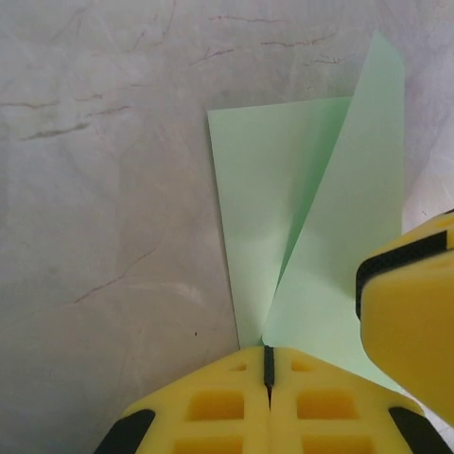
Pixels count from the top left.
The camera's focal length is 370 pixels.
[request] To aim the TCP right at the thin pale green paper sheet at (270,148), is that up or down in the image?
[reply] To line up on the thin pale green paper sheet at (270,148), the camera view shows the gripper should go up.
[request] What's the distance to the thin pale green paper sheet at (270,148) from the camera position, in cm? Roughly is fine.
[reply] In camera coordinates, the thin pale green paper sheet at (270,148) has a depth of 9 cm.
